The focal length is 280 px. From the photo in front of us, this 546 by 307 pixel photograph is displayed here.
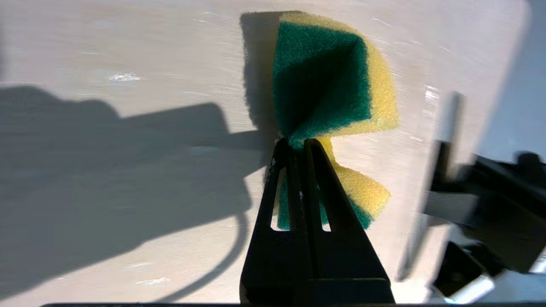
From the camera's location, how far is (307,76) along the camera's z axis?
0.13m

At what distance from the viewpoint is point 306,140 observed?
12.7cm

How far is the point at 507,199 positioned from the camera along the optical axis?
192mm

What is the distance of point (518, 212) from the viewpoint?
0.19 m

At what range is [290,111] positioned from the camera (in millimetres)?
131

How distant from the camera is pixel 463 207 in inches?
8.27

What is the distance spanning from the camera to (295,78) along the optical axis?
12.7 cm

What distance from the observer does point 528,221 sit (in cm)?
18.5

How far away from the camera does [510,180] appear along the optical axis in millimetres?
196
